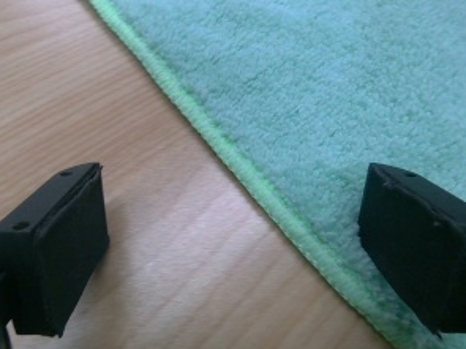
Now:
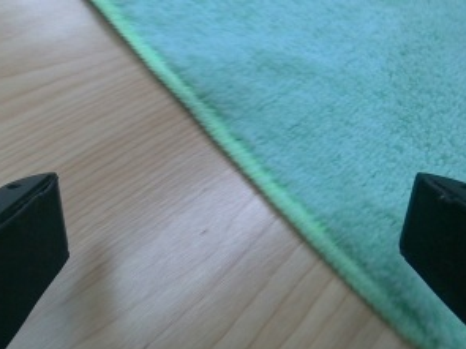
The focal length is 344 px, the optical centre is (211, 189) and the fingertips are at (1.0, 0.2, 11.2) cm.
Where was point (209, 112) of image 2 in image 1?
[160, 64]
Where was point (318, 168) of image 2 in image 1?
[272, 123]
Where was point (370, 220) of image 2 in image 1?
[321, 181]
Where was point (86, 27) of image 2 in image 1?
out of view
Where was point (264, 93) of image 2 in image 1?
[222, 46]
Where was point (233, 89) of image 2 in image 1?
[186, 39]
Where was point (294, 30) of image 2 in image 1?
out of view
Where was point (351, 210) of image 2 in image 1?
[302, 171]
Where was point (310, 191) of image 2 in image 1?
[261, 148]
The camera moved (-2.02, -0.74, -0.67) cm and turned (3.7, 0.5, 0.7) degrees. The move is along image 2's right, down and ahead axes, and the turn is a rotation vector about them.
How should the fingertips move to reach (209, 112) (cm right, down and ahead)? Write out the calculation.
Match in image 1: (160, 64)
Lens distortion: small
Without the rotation = (160, 64) rotated by (-3.7, -0.5, -0.7) degrees = (157, 89)
Parallax in x = 157 - 209 = -52 px
Pixels from centre = 157 - 211 = -54 px
Depth = (focal length * move right - pixels from centre * move ahead) / parallax = (344 * (-2.02) - (-54) * (-0.67)) / (-52) = (-694.88 - 36.18) / (-52) = -731.06 / (-52) = 14.1 cm
Right of the camera = (x - centre x) * depth / focal length = (209 - 211) * 14.1 / 344 = -0.1 cm
Down from the camera = (y - centre y) * depth / focal length = (112 - 189) * 14.1 / 344 = -3.2 cm
Offset = (right, down, depth) - fingertips = (-0.1, -3.2, 14.1) - (1.0, 0.2, 11.2) = (-1.1, -3.4, 2.9) cm
Between the fingers? no
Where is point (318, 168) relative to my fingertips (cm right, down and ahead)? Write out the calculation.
Match in image 1: (272, 123)
Lens distortion: small
Without the rotation = (272, 123) rotated by (-3.7, -0.5, -0.7) degrees = (268, 145)
Parallax in x = 268 - 318 = -50 px
Pixels from centre = 268 - 211 = 57 px
Depth = (focal length * move right - pixels from centre * move ahead) / parallax = (344 * (-2.02) - 57 * (-0.67)) / (-50) = (-694.88 - (-38.19)) / (-50) = -656.69 / (-50) = 13.1 cm
Right of the camera = (x - centre x) * depth / focal length = (318 - 211) * 13.1 / 344 = 4.1 cm
Down from the camera = (y - centre y) * depth / focal length = (168 - 189) * 13.1 / 344 = -0.8 cm
Offset = (right, down, depth) - fingertips = (4.1, -0.8, 13.1) - (1.0, 0.2, 11.2) = (3.1, -1.0, 1.9) cm
Between the fingers? no
